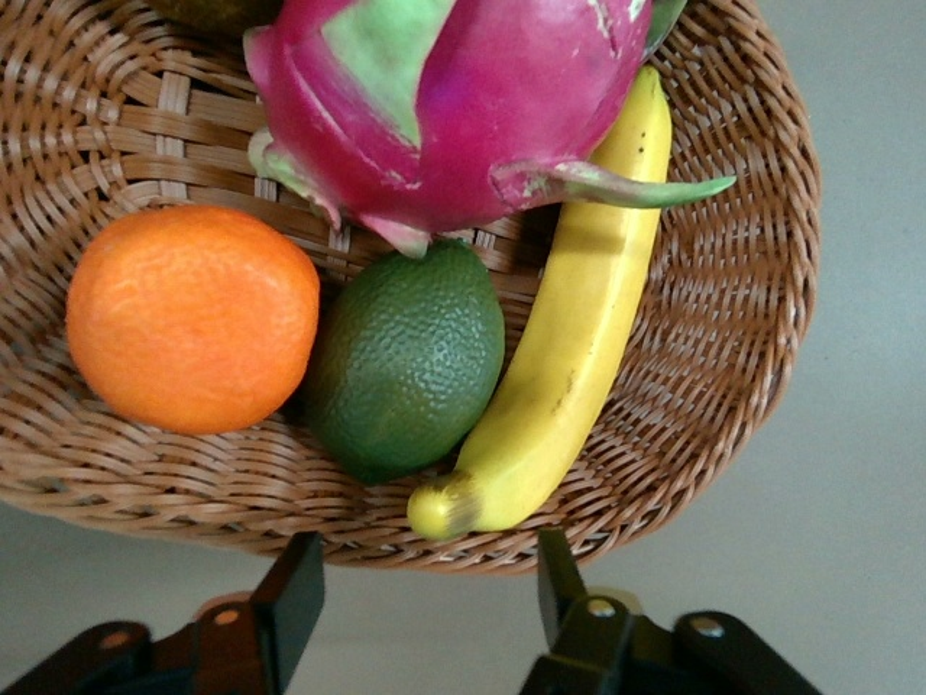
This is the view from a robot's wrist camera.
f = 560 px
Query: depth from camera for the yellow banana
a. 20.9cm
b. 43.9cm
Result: a
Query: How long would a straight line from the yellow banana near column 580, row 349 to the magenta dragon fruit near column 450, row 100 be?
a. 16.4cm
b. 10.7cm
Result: b
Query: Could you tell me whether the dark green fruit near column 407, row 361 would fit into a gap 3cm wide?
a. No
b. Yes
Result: a
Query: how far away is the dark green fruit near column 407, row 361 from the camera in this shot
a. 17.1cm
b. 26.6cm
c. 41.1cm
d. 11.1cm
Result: a
